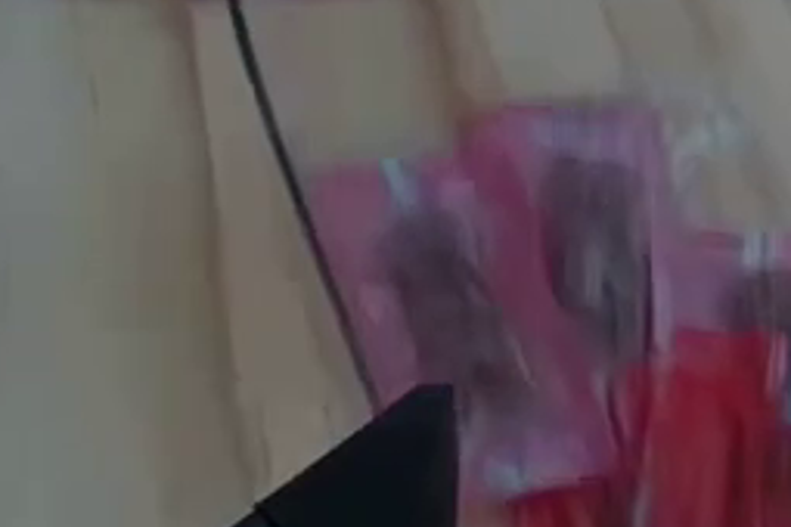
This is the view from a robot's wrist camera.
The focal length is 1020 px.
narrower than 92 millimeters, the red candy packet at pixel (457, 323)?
yes

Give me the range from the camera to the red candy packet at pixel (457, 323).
270 millimeters

